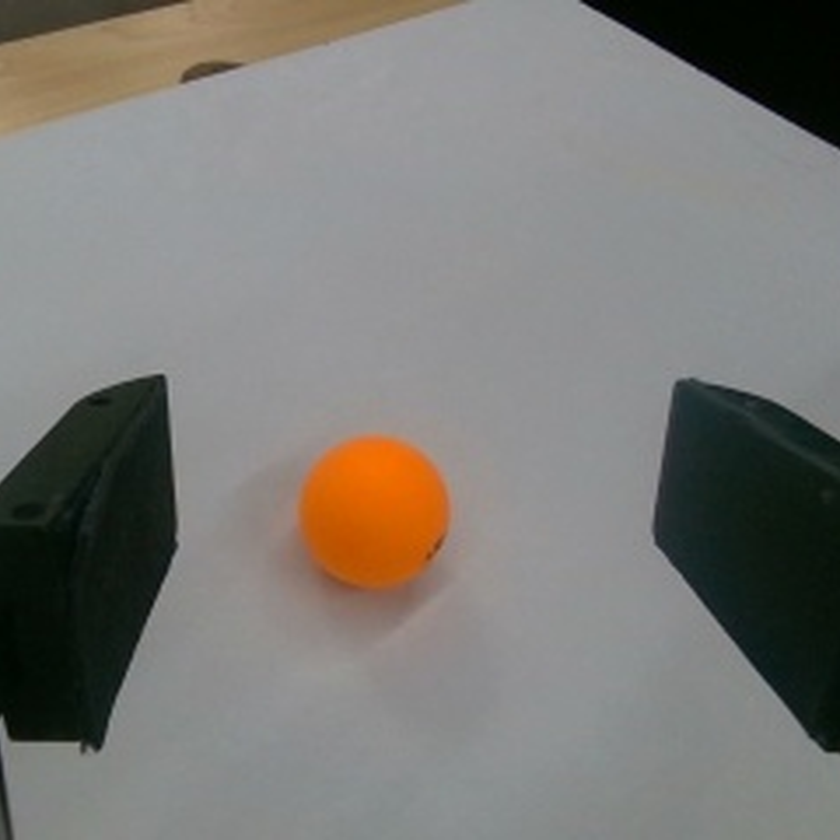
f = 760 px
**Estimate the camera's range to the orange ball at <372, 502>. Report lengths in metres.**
0.190

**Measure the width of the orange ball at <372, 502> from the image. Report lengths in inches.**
1.5

